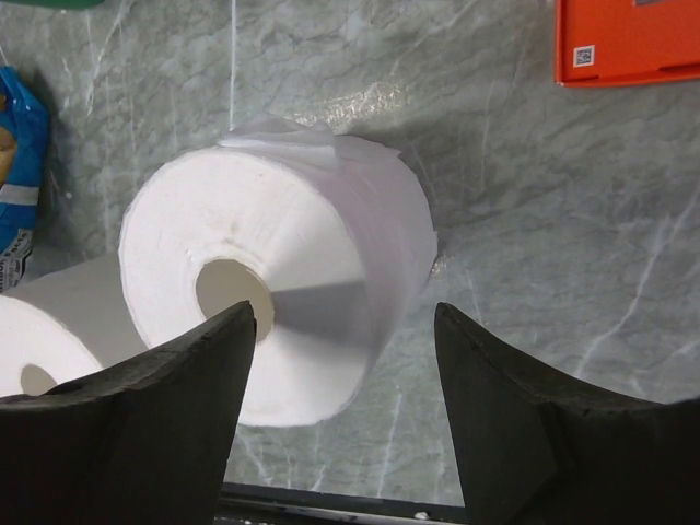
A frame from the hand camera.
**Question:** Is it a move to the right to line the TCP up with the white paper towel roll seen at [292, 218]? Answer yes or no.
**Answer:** No

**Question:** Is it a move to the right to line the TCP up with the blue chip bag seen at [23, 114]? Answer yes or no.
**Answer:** No

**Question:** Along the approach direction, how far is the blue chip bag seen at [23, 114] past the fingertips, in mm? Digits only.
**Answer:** 168

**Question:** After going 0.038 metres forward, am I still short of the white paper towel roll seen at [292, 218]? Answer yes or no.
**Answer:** No

